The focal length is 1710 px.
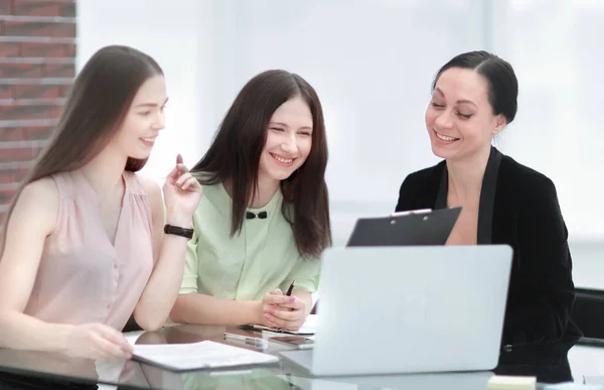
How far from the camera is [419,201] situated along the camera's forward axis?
5.16 m

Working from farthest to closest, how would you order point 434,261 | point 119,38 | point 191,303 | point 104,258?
point 119,38
point 191,303
point 104,258
point 434,261

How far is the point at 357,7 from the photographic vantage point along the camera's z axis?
10.1 m

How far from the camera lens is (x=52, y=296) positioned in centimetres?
396

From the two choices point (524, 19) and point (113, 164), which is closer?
point (113, 164)

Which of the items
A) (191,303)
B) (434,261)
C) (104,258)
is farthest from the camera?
(191,303)

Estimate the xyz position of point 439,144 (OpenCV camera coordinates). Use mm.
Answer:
(399, -146, 4959)

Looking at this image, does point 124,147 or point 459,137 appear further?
point 459,137

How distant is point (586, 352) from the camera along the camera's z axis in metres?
4.02

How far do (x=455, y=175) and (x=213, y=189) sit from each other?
0.72m

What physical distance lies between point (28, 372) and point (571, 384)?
3.50 ft

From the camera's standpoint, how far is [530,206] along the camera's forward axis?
15.7 feet

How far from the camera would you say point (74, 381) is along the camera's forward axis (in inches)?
130

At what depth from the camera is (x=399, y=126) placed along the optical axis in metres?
10.1

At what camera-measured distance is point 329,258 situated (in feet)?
10.5

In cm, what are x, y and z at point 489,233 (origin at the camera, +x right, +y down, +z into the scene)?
(53, 11, 484)

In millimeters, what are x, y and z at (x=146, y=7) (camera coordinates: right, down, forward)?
(-883, -1063, 9704)

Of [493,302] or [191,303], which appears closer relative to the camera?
[493,302]

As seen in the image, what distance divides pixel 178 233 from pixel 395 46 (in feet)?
19.1

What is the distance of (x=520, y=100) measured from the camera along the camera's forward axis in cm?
952

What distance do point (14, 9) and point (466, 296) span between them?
456 centimetres

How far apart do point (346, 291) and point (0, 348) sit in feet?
3.04

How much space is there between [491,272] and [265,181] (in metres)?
1.75
